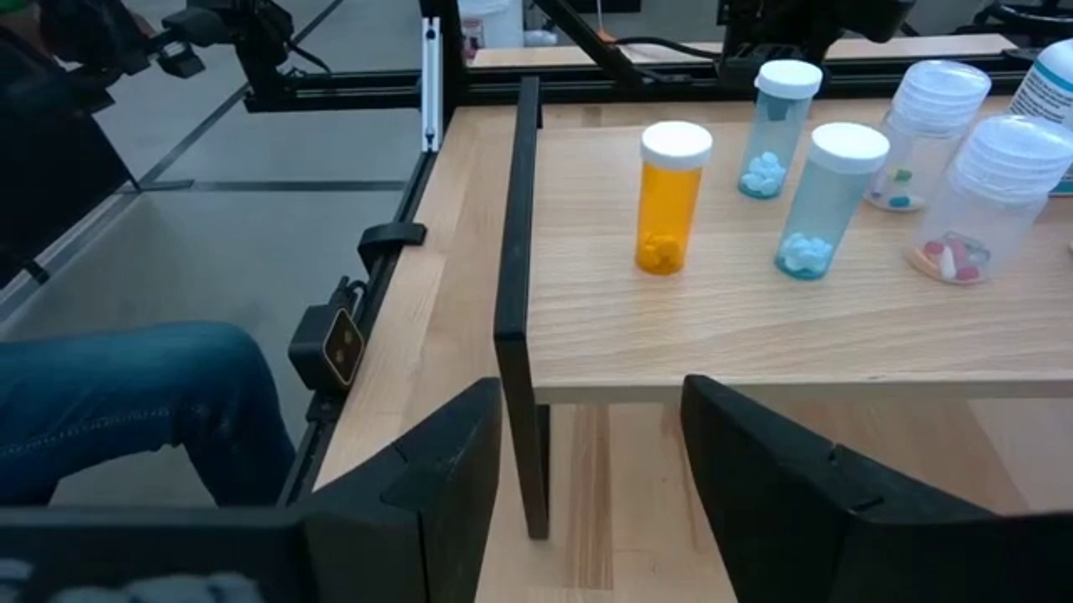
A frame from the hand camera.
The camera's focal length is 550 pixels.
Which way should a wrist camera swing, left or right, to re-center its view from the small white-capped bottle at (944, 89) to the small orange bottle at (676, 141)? left
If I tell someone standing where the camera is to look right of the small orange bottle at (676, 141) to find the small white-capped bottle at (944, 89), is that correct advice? yes
